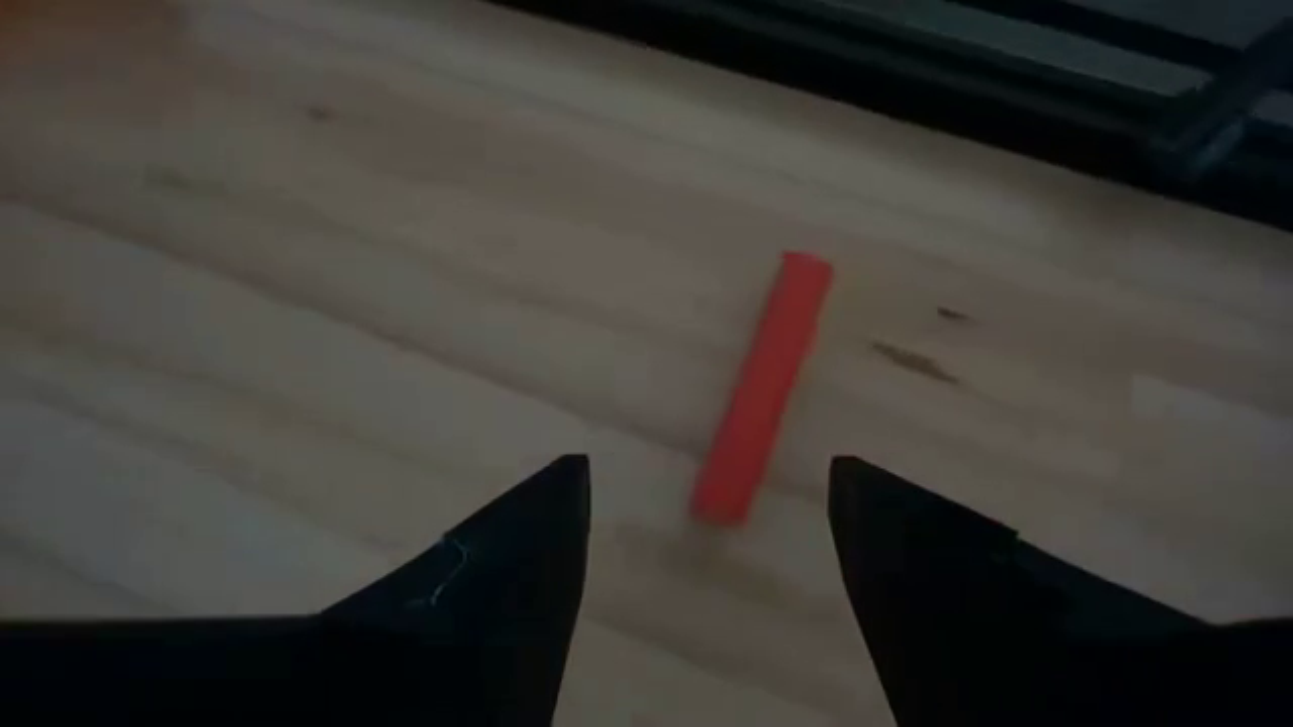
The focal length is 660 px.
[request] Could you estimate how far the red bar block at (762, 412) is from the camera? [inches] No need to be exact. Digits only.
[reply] 7
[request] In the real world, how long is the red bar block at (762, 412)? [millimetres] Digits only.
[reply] 79
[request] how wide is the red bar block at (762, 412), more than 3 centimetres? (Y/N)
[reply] N.
